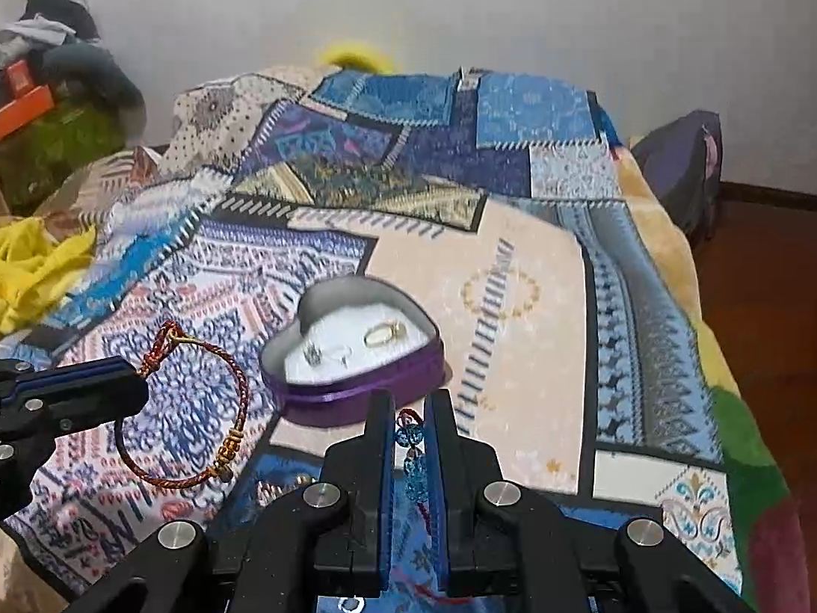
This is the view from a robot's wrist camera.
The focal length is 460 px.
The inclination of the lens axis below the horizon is 40°.
